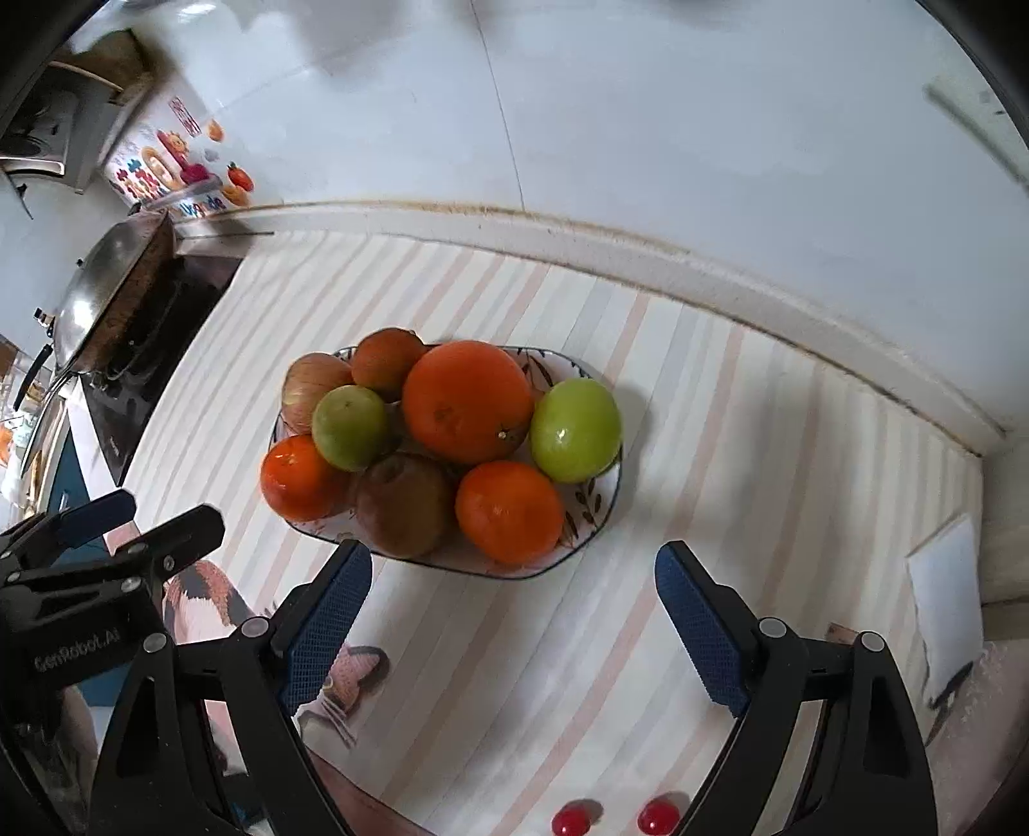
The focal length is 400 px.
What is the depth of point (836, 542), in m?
0.212
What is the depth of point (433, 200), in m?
0.341
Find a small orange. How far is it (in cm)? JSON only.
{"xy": [509, 509], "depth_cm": 20.4}
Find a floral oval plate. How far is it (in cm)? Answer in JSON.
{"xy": [591, 500], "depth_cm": 24.2}
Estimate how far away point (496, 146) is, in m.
0.251
